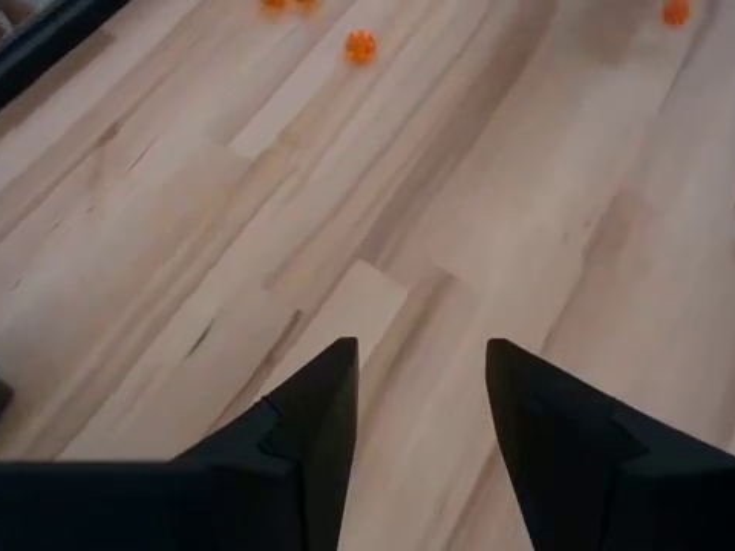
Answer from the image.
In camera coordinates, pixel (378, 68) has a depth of 381 mm.
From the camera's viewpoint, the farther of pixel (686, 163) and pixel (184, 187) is pixel (686, 163).
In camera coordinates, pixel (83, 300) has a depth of 301 mm.
